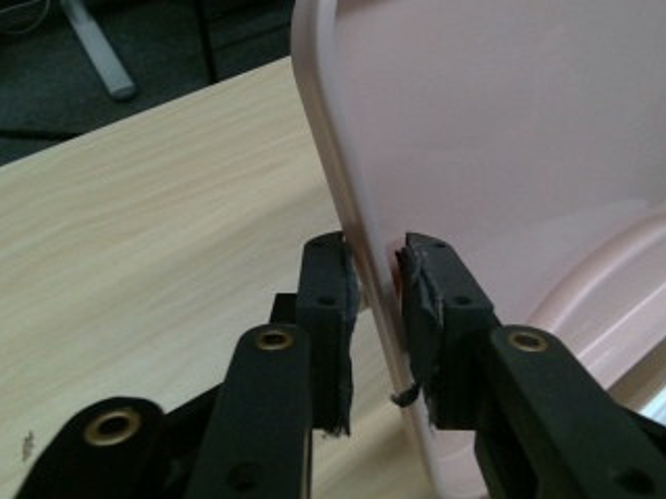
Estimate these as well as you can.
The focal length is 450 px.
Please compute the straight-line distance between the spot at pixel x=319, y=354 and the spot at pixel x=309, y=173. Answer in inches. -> 12.0in.
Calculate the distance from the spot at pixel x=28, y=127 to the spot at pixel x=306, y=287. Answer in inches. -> 56.7in.
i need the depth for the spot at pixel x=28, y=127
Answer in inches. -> 48.0in.
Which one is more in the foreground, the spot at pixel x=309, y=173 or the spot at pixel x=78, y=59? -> The spot at pixel x=309, y=173.
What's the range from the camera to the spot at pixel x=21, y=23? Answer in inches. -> 56.1in.
